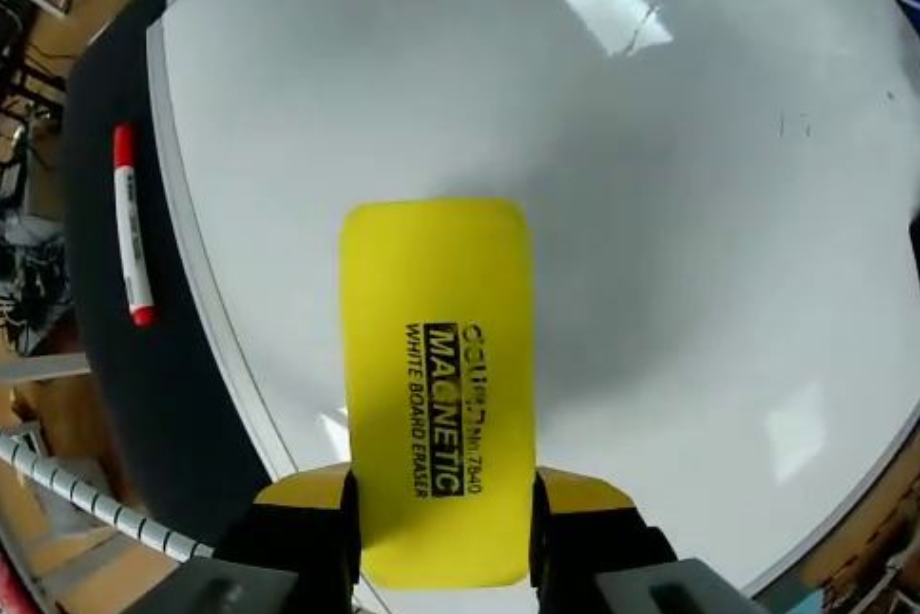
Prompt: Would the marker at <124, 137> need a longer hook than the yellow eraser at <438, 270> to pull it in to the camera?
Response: yes

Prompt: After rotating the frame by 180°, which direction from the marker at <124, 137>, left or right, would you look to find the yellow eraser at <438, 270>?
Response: left

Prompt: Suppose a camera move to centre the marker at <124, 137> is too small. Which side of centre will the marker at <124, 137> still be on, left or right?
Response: left

